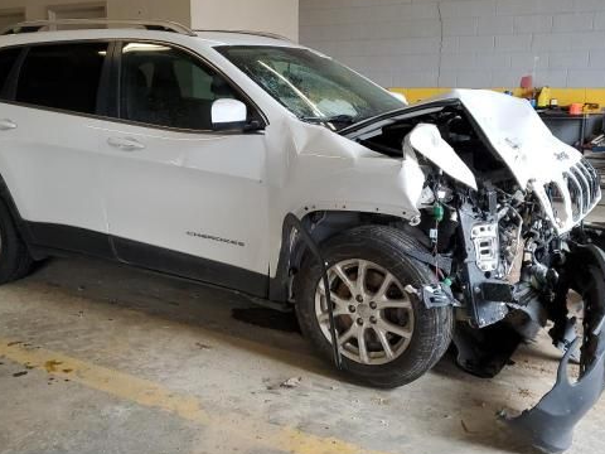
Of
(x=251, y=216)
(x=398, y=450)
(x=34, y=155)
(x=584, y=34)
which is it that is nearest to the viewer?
(x=398, y=450)

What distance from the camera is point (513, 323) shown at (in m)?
3.35

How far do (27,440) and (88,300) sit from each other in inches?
66.8

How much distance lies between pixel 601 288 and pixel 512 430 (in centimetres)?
86

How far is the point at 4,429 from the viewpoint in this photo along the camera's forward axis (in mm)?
2815

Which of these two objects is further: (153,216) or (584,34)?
(584,34)

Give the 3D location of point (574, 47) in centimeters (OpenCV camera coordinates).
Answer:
(328, -217, 757)

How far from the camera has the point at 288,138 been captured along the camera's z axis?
3.17m

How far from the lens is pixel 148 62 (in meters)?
3.69

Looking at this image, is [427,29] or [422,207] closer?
[422,207]

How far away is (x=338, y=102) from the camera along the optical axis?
370 centimetres

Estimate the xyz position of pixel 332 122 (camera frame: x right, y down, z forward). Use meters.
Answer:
(0.16, -0.57, 3.39)

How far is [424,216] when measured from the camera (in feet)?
9.76

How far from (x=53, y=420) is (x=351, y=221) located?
1.69 metres

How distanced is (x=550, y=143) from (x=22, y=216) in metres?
3.36

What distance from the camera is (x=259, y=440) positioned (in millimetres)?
2761

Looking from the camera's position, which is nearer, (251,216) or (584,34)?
(251,216)

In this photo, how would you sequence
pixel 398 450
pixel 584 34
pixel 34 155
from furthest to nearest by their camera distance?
pixel 584 34 > pixel 34 155 > pixel 398 450

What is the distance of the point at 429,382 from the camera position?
10.8ft

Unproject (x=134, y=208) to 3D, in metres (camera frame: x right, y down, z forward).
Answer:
(-1.01, -0.11, 3.72)

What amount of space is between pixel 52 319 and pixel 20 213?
0.77 metres

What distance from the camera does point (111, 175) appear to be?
3728 millimetres

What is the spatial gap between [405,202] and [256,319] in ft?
5.26
